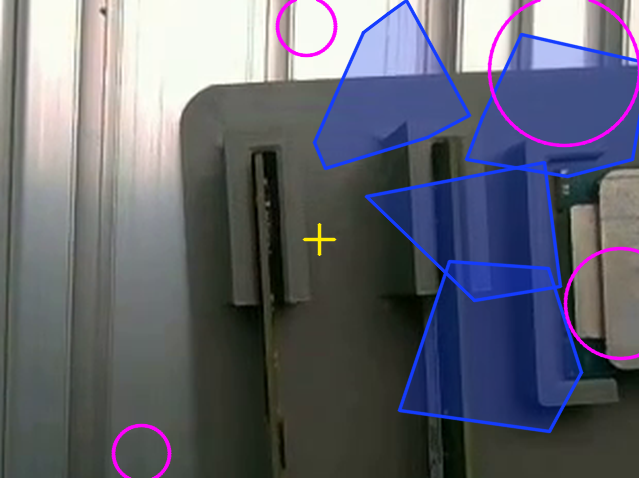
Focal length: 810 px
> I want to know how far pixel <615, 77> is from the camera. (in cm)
19.7
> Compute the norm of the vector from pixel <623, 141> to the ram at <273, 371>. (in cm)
9.8
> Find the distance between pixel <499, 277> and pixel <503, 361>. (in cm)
1.9
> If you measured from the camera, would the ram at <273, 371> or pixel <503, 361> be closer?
ram at <273, 371>
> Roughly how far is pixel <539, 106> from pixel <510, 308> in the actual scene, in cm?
4.6
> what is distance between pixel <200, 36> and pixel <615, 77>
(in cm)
9.6
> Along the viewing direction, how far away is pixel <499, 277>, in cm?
18.7
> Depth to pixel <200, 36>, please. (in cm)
19.0
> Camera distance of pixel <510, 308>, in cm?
18.7
